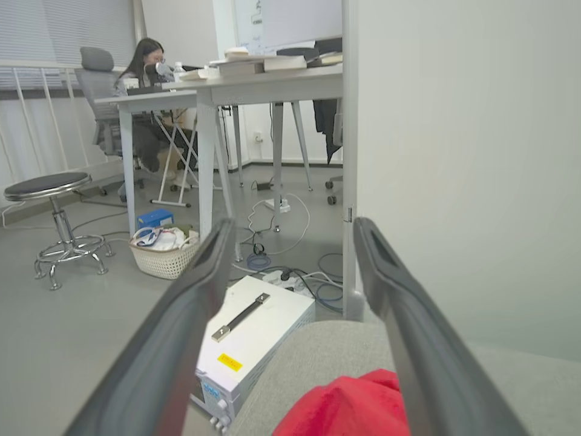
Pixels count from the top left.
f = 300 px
- point [374, 357] z-depth (centimetres): 39.9
- point [463, 148] camera distance (centimetres): 51.7
- depth at point [459, 121] (centimetres): 50.3
- point [362, 355] camera distance (centimetres): 40.3
- point [538, 229] camera range (centimetres): 51.6
